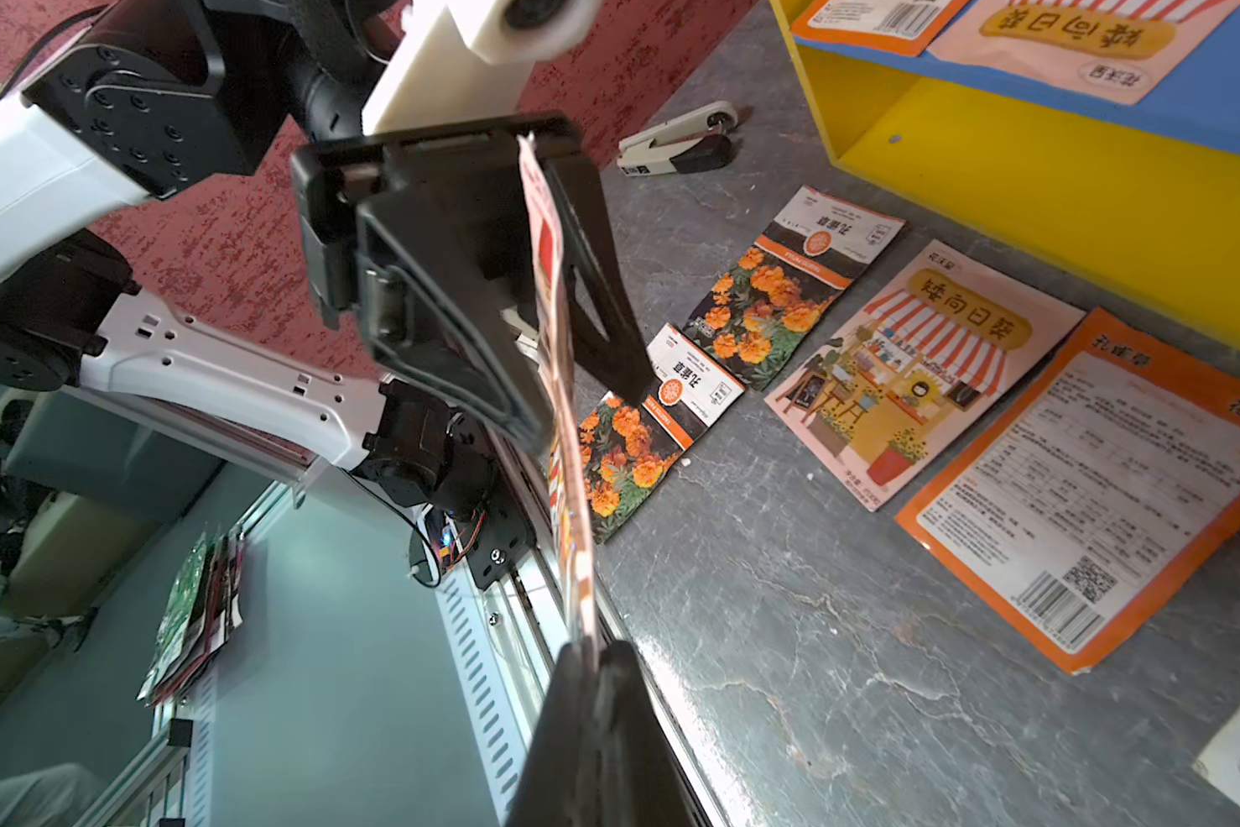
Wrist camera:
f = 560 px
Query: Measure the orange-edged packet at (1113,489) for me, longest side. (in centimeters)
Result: 17 cm
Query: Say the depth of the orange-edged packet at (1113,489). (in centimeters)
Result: 31 cm
